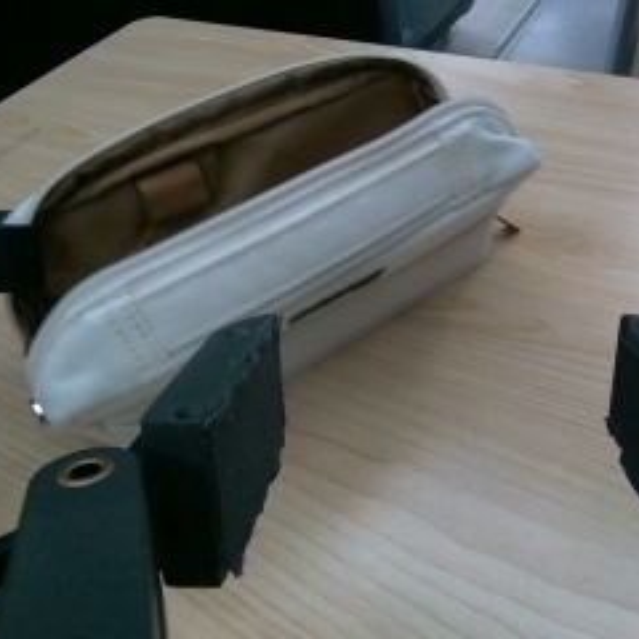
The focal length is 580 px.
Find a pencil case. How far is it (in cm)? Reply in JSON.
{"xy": [296, 201], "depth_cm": 20.3}
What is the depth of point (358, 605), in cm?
20.8
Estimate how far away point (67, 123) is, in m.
0.462
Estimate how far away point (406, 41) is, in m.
1.568
